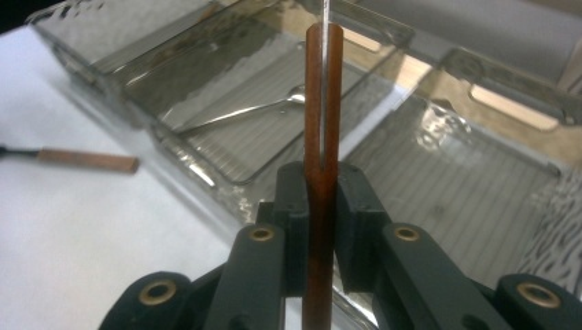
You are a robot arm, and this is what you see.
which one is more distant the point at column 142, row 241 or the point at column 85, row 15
That's the point at column 85, row 15.
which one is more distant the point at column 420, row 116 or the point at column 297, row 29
That's the point at column 297, row 29.
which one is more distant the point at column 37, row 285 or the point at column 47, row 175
That's the point at column 47, row 175.
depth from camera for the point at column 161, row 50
About 296 millimeters from the camera.
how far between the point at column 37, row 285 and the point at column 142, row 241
approx 81 millimeters
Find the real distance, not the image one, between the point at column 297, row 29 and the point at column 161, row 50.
approx 190 millimeters
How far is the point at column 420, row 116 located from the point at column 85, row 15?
The distance is about 421 millimeters.
